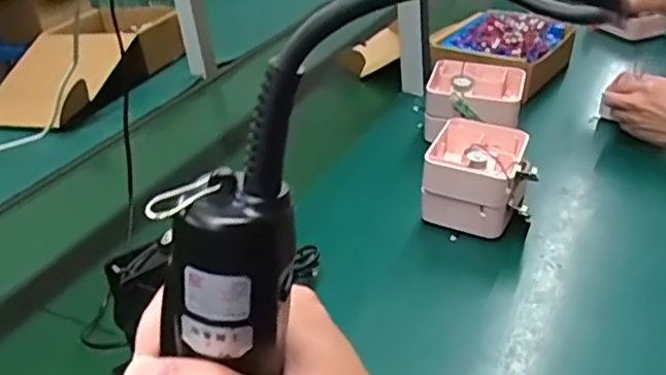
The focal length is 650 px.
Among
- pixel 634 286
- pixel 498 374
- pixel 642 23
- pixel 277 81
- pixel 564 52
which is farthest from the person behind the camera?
pixel 642 23

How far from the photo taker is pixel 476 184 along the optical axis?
69.5cm

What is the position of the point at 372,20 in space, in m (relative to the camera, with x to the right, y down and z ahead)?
(0.071, -0.300, 1.167)

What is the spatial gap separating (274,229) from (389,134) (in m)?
0.790

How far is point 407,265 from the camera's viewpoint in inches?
29.05

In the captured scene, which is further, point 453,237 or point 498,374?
point 453,237

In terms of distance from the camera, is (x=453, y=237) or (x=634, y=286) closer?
(x=634, y=286)

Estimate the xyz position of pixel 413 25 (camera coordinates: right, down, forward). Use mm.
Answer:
(124, -250, 1002)

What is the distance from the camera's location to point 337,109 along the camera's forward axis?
3.997 feet

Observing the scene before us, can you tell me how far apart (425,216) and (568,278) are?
0.566ft

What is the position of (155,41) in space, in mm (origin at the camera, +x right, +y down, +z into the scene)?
(-346, -284, 1268)

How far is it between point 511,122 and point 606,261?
0.253m

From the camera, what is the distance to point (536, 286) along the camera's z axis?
666 millimetres

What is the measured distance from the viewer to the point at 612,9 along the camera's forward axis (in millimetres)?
1020

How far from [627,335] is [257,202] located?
1.707 feet

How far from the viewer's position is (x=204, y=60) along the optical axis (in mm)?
1245

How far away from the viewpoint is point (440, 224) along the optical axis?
755 millimetres

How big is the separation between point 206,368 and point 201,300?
23 mm

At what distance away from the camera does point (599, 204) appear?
0.792 metres

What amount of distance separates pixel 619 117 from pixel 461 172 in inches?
12.90

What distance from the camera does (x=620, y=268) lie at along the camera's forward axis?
0.691 meters

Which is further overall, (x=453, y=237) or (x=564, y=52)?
(x=564, y=52)

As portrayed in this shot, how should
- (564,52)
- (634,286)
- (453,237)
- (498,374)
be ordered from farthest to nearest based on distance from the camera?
(564,52) → (453,237) → (634,286) → (498,374)
